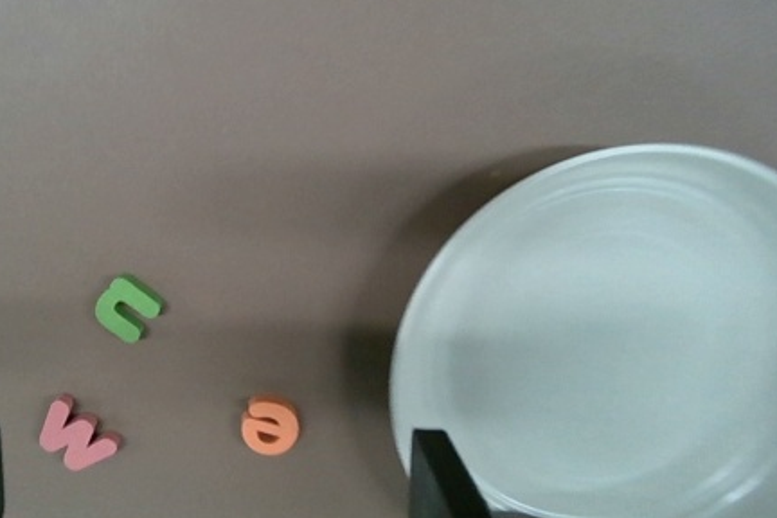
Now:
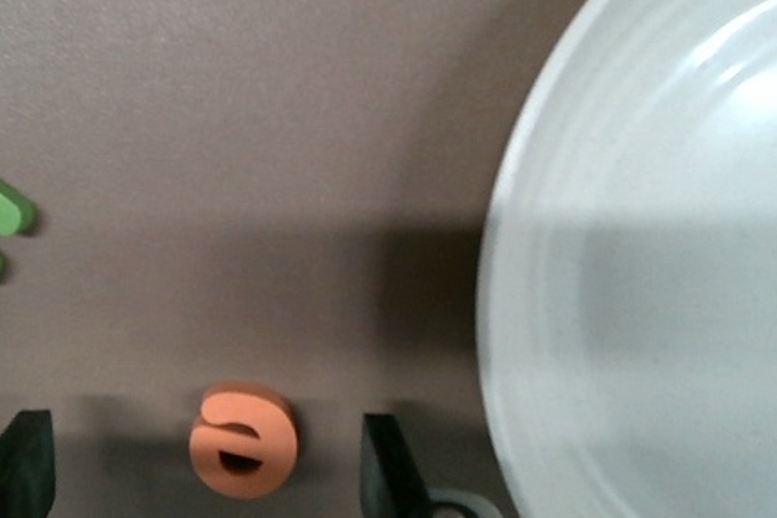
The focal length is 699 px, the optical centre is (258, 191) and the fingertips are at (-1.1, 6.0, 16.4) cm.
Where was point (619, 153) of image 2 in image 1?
[469, 298]
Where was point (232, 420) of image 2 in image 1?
[265, 416]
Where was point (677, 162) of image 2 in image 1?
[499, 302]
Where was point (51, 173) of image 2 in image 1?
[174, 285]
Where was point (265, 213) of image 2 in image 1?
[286, 314]
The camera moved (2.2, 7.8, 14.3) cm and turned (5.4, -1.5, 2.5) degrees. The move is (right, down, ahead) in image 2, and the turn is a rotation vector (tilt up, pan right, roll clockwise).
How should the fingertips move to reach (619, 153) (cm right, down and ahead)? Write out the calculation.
Same point in image 1: (469, 298)
Lens distortion: small
With the camera's turn undone = (469, 298) rotated by (-5.4, 1.5, -2.5) degrees = (499, 358)
Parallax in y = 358 − 153 = 205 px
Pixels from centre = 358 − 191 = 167 px
Depth = (focal length × move down − pixels from centre × move ahead) / parallax = (699 × 7.8 − 167 × 14.3) / 205 = (5452.2 − 2388.1) / 205 = 3064.1 / 205 = 14.9 cm
Right of the camera = (x − centre x) × depth / focal length = (619 − 258) × 14.9 / 699 = 7.7 cm
Down from the camera = (y − centre y) × depth / focal length = (153 − 191) × 14.9 / 699 = -0.8 cm
From the fingertips = (right, down, depth) − fingertips = (7.7, -0.8, 14.9) − (-1.1, 6.0, 16.4) = (8.8, -6.8, -1.5) cm
If I closed now, would that point be between the fingertips? no
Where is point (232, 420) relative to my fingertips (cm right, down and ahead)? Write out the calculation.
Same point in image 1: (265, 416)
Lens distortion: small
With the camera's turn undone = (265, 416) rotated by (-5.4, 1.5, -2.5) degrees = (296, 490)
Parallax in y = 490 − 420 = 70 px
Pixels from centre = 490 − 191 = 299 px
Depth = (focal length × move down − pixels from centre × move ahead) / parallax = (699 × 7.8 − 299 × 14.3) / 70 = (5452.2 − 4275.7) / 70 = 1176.5 / 70 = 16.8 cm
Right of the camera = (x − centre x) × depth / focal length = (232 − 258) × 16.8 / 699 = -0.6 cm
Down from the camera = (y − centre y) × depth / focal length = (420 − 191) × 16.8 / 699 = 5.5 cm
From the fingertips = (right, down, depth) − fingertips = (-0.6, 5.5, 16.8) − (-1.1, 6.0, 16.4) = (0.5, -0.5, 0.4) cm
If I closed now, would that point be between the fingertips? yes
